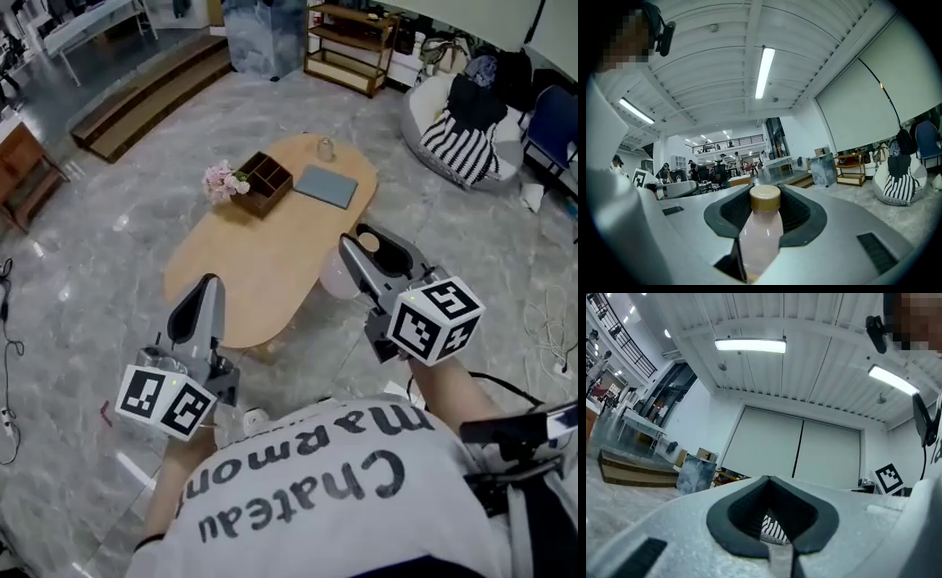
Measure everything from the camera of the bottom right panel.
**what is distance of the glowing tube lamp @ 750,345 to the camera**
1.309 metres.

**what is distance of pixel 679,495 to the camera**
1.742 metres.

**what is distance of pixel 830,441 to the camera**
2.703 metres.

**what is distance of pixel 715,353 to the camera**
1.959 metres.

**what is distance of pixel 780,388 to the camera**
2.567 metres.

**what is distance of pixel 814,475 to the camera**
2.495 metres.

